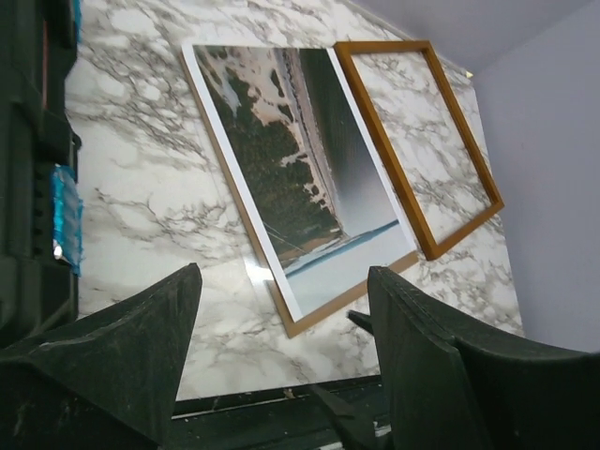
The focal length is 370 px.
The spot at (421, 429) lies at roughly 8.9 cm from the camera.
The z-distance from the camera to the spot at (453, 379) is 7.0 cm.
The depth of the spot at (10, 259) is 17.2 cm.
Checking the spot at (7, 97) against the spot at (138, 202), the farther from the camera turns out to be the spot at (138, 202).
